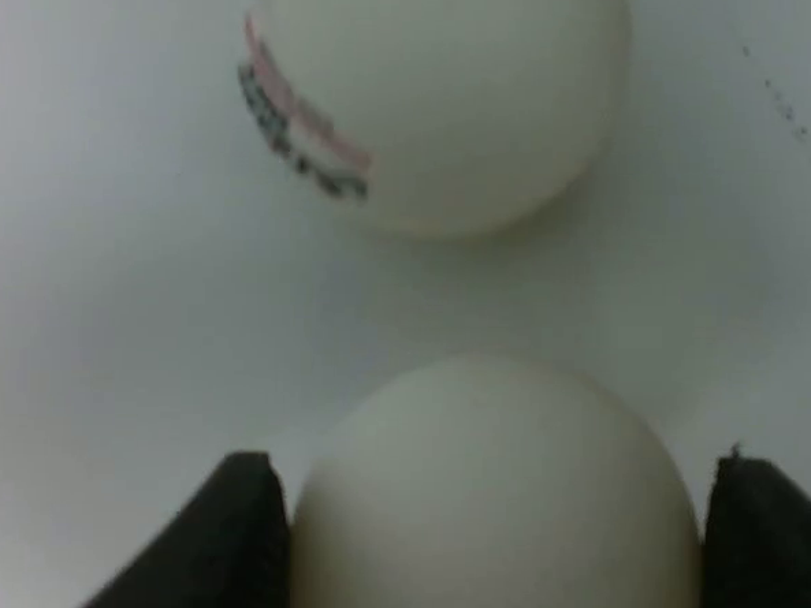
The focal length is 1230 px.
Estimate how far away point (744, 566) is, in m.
0.102
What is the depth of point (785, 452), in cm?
14.7
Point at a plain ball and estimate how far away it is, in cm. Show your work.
Pixel: (498, 551)
Endpoints: (293, 537), (698, 537)
Apparent size = 698 - 293 = 405 px
True size ≈ 3.7 cm
Distance = focal length * true size / apparent size = 1230 * 3.7 / 405 = 11.2 cm
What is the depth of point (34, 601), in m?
0.143
